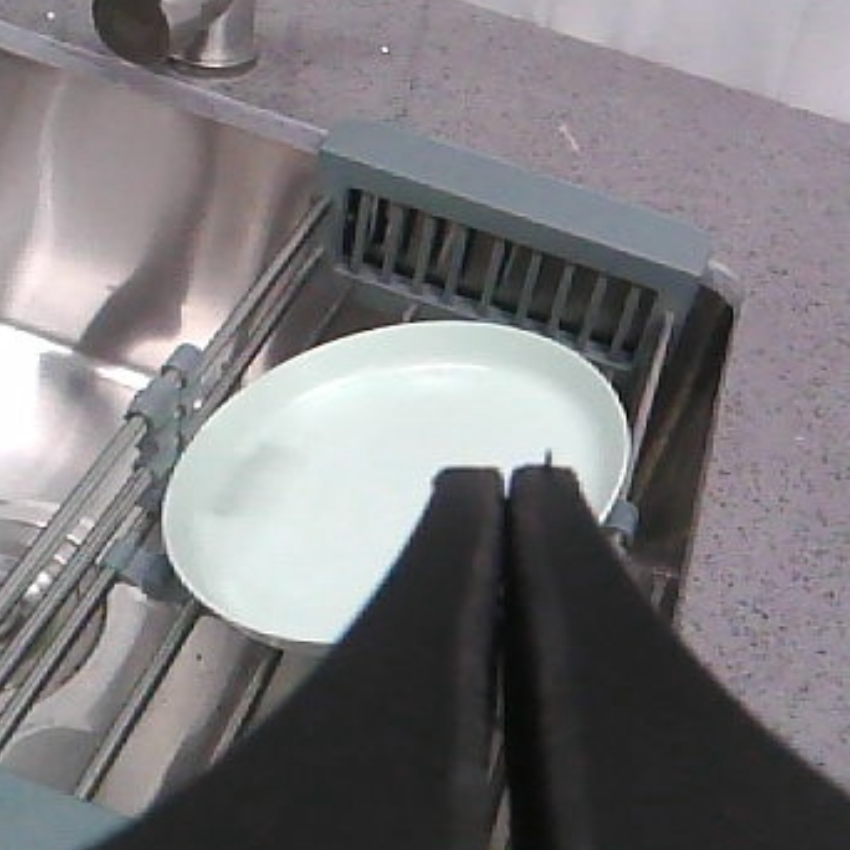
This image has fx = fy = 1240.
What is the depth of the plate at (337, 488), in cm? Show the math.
Physical span ≈ 18.0 cm
Edge pixels: (176, 564), (594, 368)
Span in the image = √((594 − 176)² + (564 − 368)²) = 462 px
Distance from the camera = focal length × physical span / span in the image = 1240 × 18.0 / 462 = 48.3 cm
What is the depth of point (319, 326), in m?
0.597
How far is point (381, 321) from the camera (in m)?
0.617
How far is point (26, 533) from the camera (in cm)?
61.5
